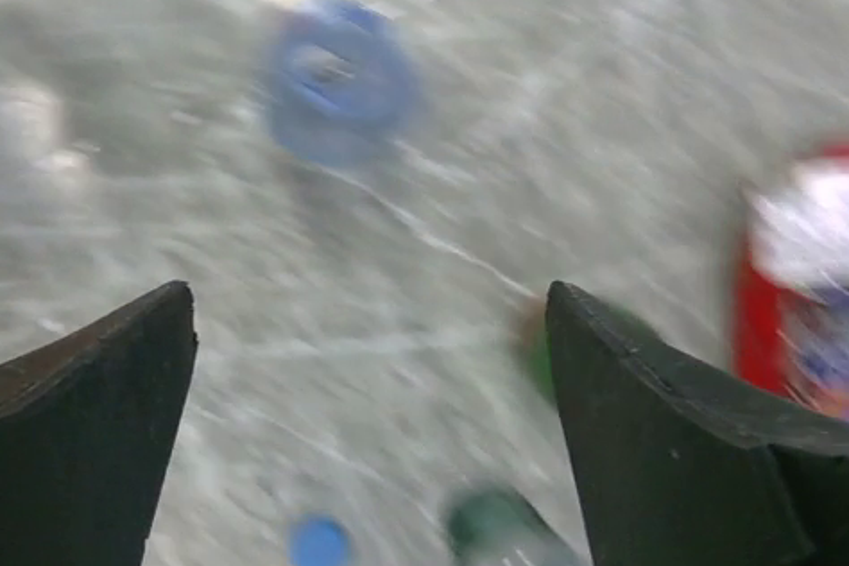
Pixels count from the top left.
> Tell me the gap between the fingertips and the plain blue round plastic cap at [321, 547]. (Unit: meters) Answer in JSON.
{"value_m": 0.330}
